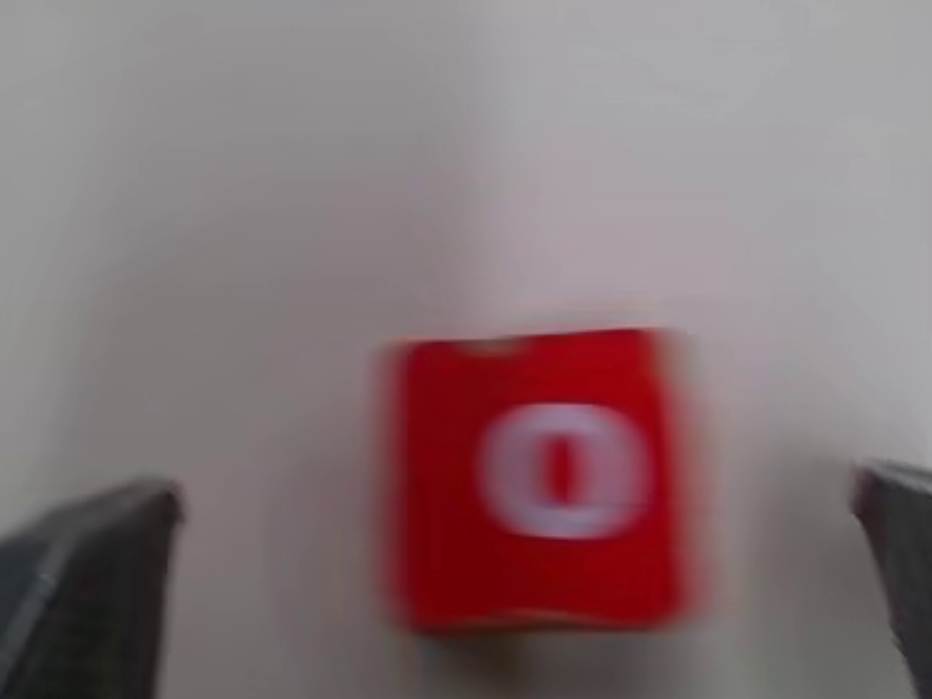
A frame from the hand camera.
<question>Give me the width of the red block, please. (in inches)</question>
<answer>about 1.1 in</answer>
